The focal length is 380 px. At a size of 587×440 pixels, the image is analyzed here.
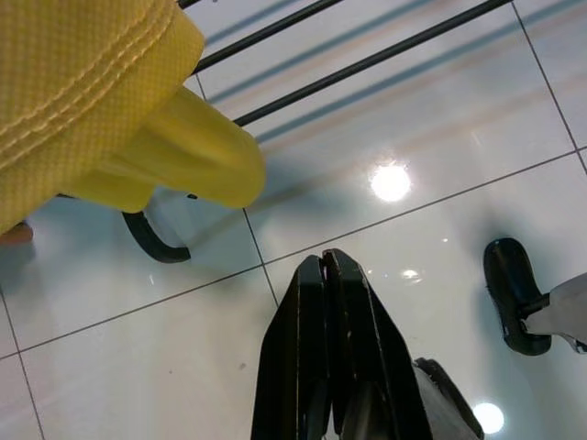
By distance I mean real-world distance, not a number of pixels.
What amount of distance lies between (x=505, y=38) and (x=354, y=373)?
0.73m

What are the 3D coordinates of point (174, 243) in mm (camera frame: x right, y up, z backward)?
(-234, -45, -723)

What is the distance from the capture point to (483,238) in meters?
0.62

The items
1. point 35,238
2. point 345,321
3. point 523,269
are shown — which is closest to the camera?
point 345,321

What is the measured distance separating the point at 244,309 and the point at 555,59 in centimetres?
67.6

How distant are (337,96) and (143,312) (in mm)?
544

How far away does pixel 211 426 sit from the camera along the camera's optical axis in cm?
68.6

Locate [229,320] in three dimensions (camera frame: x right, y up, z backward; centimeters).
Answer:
(-12.1, -18.4, -68.6)

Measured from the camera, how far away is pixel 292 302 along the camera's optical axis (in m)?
0.08

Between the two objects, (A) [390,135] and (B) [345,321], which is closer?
(B) [345,321]

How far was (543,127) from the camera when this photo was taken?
24.31 inches

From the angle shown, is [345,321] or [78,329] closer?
[345,321]

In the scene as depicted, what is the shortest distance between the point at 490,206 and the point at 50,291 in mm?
854

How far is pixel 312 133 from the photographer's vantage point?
67.0cm

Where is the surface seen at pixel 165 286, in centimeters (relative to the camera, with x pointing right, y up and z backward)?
(-25.1, -12.8, -72.2)

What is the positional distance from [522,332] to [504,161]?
274 millimetres

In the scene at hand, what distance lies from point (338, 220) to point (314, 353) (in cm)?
60.2

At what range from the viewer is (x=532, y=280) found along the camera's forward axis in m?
0.56

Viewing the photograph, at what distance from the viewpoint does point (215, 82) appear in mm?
688

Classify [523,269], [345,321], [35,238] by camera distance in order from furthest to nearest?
1. [35,238]
2. [523,269]
3. [345,321]

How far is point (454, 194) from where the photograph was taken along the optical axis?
63.3cm

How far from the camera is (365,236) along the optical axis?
65.4 cm
